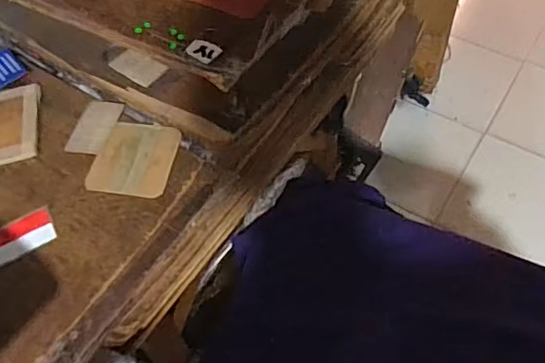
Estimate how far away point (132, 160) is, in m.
0.730
